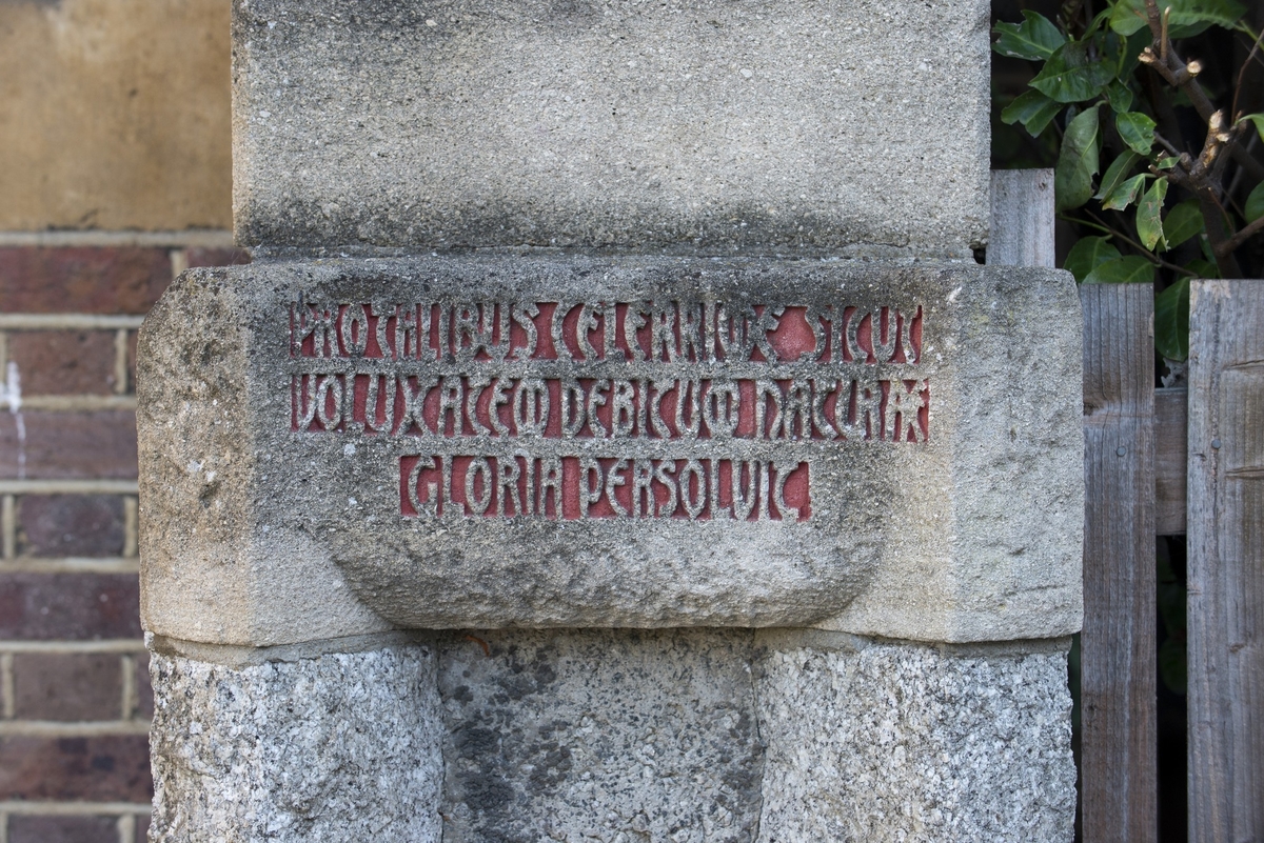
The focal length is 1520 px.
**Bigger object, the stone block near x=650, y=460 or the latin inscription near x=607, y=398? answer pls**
Between the latin inscription near x=607, y=398 and the stone block near x=650, y=460, the bigger item is the stone block.

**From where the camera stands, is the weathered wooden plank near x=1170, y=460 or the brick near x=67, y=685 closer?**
Between the weathered wooden plank near x=1170, y=460 and the brick near x=67, y=685, the one closer to the camera is the weathered wooden plank.

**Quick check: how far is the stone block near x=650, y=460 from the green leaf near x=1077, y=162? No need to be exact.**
The stone block near x=650, y=460 and the green leaf near x=1077, y=162 are 0.5 m apart.

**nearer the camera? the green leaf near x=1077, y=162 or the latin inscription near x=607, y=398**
Of the green leaf near x=1077, y=162 and the latin inscription near x=607, y=398, nearest the camera position is the latin inscription.

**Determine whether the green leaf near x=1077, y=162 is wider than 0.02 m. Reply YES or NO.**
YES

